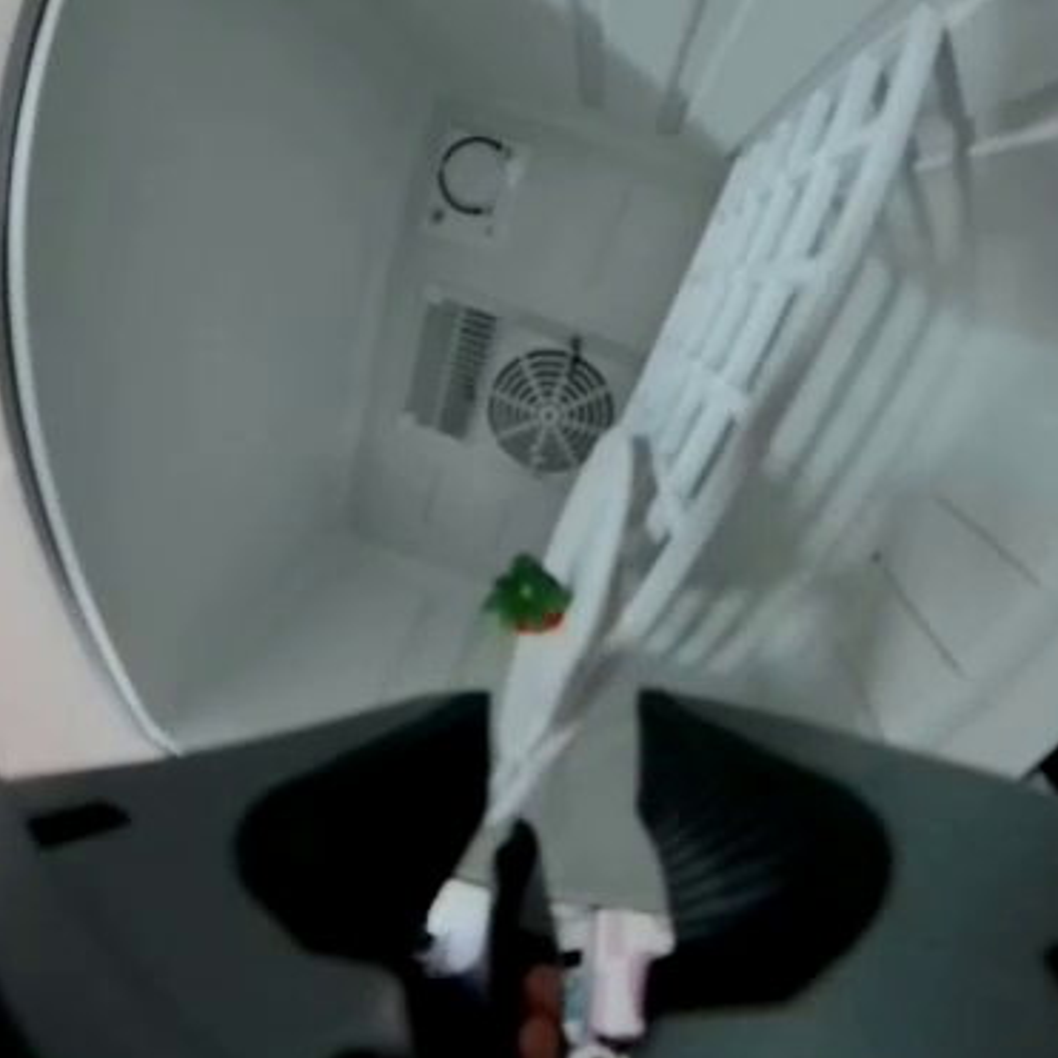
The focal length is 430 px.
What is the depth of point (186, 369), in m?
0.13
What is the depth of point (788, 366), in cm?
8.1
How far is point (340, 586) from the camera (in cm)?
30.2
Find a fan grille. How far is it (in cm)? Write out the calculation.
Position in the image: (551, 406)
Opposite edges: (511, 457), (585, 360)
Apparent size = sqrt((585 - 511)**2 + (457 - 360)**2) = 122 px
True size ~ 8.1 cm
Distance = focal length * true size / apparent size = 430 * 8.1 / 122 = 28.5 cm
